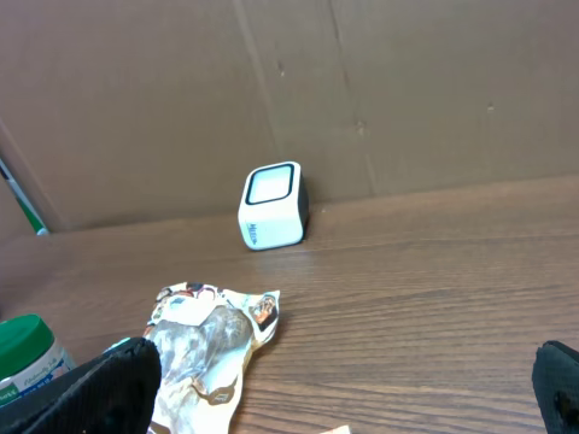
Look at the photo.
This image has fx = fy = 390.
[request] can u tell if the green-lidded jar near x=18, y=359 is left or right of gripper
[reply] left
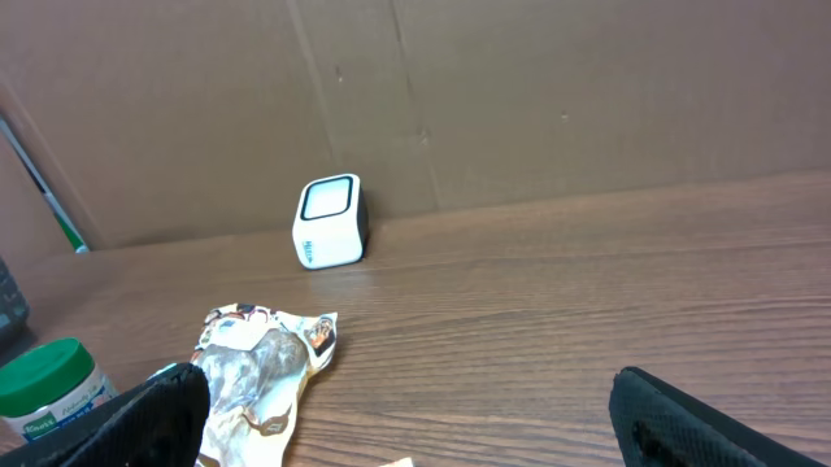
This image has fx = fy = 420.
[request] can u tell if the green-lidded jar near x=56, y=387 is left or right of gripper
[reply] left
